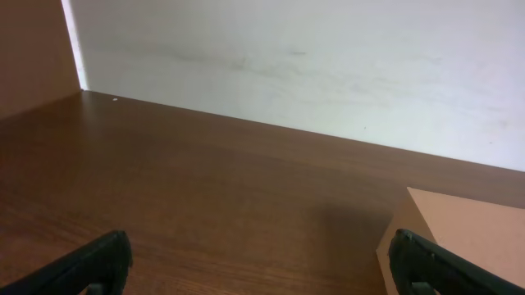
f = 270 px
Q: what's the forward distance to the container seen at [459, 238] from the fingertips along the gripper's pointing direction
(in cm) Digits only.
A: 10.1
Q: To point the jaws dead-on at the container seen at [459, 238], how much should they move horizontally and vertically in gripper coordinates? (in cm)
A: 17.1 right, then 10.0 down
